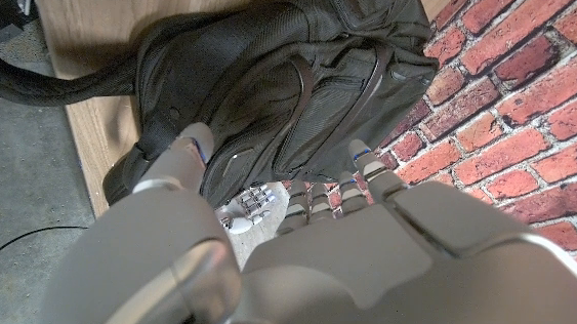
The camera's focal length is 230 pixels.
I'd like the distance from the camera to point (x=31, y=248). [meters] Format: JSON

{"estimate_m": 0.706}

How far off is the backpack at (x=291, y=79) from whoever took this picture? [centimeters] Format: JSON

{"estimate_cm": 21.9}

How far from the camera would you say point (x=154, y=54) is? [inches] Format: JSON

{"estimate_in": 8.4}

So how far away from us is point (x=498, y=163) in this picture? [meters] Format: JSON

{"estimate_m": 0.573}

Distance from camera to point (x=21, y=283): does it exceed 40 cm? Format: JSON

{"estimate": true}

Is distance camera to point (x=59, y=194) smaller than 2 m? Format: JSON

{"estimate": true}

